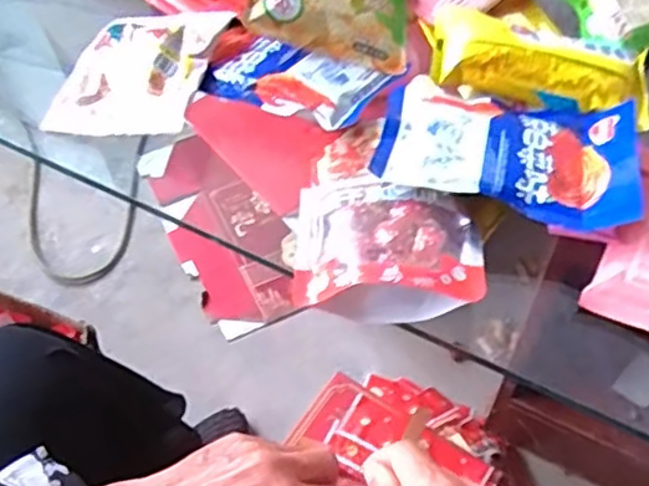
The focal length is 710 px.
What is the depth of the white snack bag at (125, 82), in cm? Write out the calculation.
Endpoints: (41, 128), (233, 15)
True span: about 17.3 cm
Span in pixels = sqrt((233 - 41)^2 + (128 - 15)^2) = 223 px
Distance from the camera = focal length * true span / span in pixels = 710 * 17.3 / 223 = 55.1 cm
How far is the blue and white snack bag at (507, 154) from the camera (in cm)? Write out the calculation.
Endpoints: (379, 140), (641, 171)
True span: about 17.9 cm
Span in pixels = sqrt((641 - 379)^2 + (171 - 140)^2) = 264 px
Distance from the camera = focal length * true span / span in pixels = 710 * 17.9 / 264 = 48.1 cm
